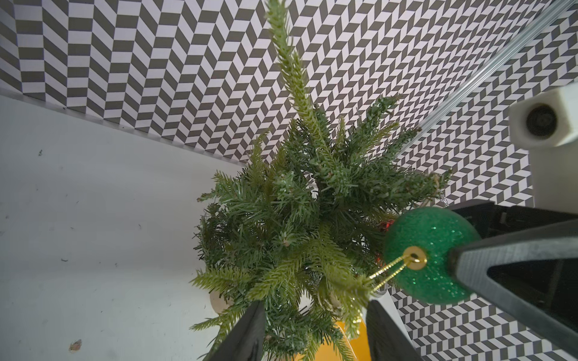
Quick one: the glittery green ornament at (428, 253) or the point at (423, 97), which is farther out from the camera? the point at (423, 97)
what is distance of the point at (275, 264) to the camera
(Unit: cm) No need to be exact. approximately 18 centimetres
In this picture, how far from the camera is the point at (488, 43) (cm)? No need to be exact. approximately 58 centimetres
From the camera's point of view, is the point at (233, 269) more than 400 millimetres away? no
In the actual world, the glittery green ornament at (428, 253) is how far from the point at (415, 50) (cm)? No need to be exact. approximately 60 centimetres
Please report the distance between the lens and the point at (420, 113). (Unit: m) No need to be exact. approximately 0.72 metres
